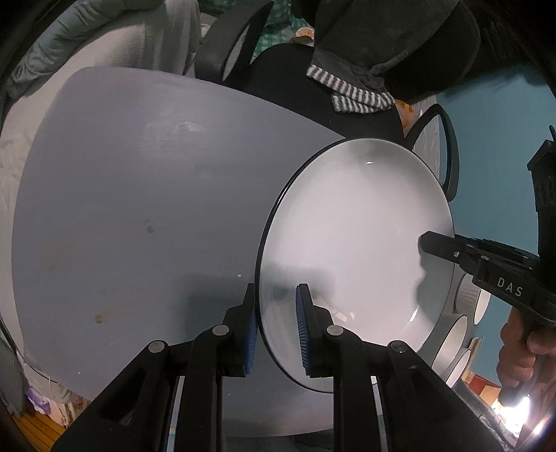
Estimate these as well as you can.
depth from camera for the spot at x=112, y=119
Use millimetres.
Maybe 127 mm.
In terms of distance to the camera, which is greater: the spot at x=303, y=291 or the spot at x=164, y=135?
The more distant is the spot at x=164, y=135.
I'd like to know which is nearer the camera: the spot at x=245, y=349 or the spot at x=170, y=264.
The spot at x=245, y=349.
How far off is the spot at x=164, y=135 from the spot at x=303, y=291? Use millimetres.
About 158 mm, straight-line.
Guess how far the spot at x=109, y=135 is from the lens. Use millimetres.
Roughly 128 mm.
